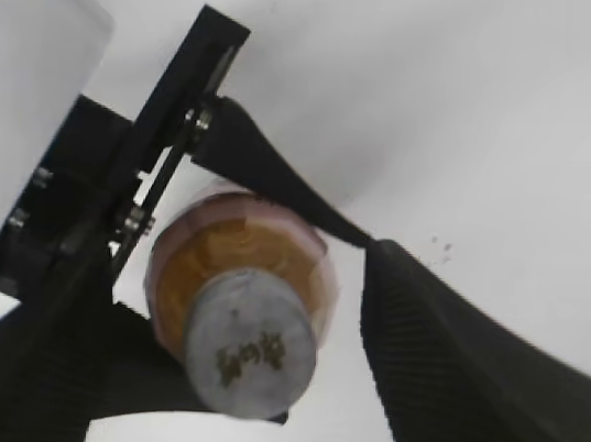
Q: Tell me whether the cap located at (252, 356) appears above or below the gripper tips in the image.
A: below
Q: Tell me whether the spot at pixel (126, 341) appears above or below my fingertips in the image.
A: below
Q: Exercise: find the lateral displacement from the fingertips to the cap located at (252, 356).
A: right 0.2 cm
